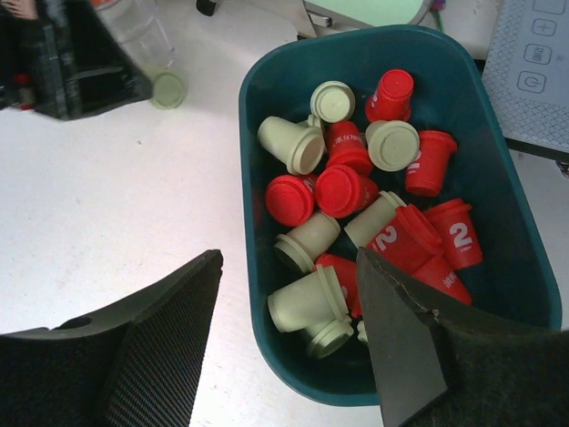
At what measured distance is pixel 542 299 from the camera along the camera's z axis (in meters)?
0.190

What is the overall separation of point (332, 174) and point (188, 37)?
236 mm

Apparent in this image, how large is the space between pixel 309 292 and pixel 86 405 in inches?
6.21

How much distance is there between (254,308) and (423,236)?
0.108 m

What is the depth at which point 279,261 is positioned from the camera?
25.4 cm

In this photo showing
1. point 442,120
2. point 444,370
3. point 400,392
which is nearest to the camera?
point 444,370

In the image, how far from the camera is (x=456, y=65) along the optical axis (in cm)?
24.6

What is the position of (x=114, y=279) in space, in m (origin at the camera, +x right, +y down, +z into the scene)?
(-0.136, 0.053, 0.286)

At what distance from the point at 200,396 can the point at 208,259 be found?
0.536 feet

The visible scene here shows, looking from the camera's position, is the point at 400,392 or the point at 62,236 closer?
the point at 400,392

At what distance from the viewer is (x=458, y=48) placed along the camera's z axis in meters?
0.241

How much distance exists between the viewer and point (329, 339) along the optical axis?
0.708ft

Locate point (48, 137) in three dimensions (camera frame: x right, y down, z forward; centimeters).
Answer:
(-23.0, -7.4, 34.8)

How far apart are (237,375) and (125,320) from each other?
19.4 centimetres

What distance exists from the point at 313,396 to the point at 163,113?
27.6 cm

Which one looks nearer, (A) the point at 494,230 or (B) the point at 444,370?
(B) the point at 444,370

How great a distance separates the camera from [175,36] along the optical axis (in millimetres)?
371

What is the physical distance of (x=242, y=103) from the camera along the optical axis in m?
0.249

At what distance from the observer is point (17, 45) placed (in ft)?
0.651

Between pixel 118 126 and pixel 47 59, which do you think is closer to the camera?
pixel 47 59

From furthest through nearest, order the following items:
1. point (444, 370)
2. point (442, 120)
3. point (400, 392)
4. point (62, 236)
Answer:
point (62, 236)
point (442, 120)
point (400, 392)
point (444, 370)

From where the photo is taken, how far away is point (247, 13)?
366mm

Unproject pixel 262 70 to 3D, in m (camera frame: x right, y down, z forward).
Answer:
(-0.016, -0.104, 0.261)
